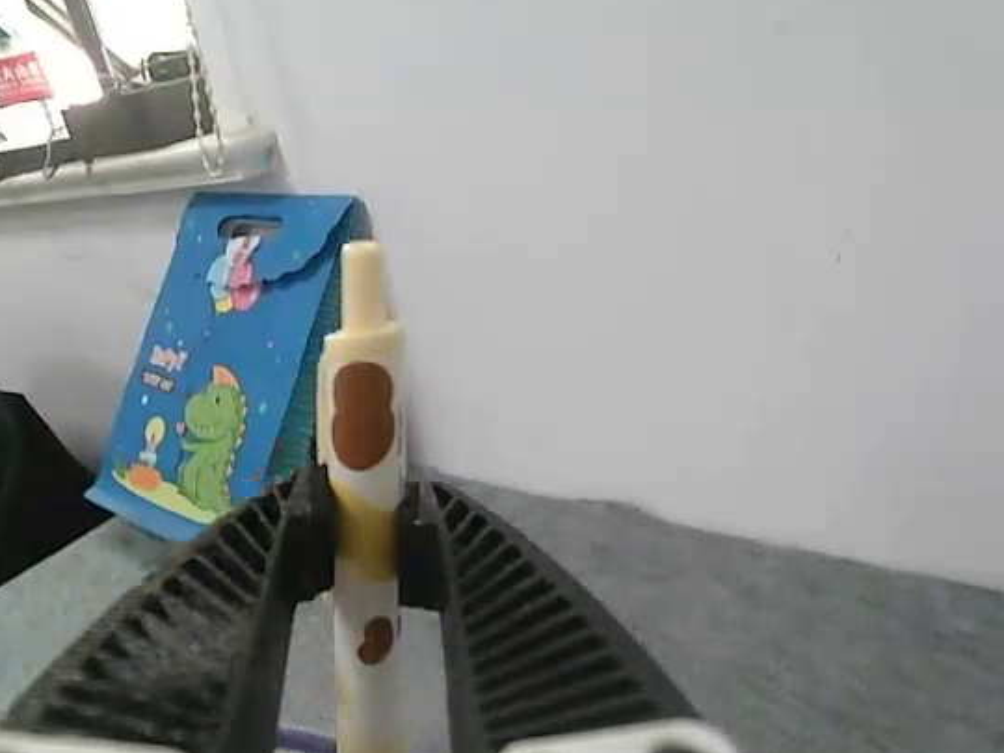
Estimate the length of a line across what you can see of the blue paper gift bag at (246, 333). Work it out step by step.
True size: about 25.9 cm
Edge pixels: (176, 539), (294, 196)
Size in pixels = sqrt((294 - 176)^2 + (539 - 196)^2) = 363 px
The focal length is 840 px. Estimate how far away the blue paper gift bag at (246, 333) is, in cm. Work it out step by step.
Distance = focal length * true size / size in pixels = 840 * 25.9 / 363 = 59.9 cm
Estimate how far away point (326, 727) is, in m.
0.417
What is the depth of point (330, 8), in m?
0.544
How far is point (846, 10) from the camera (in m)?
0.367
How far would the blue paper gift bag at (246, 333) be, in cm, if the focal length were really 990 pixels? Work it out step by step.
Distance = focal length * true size / size in pixels = 990 * 25.9 / 363 = 70.6 cm
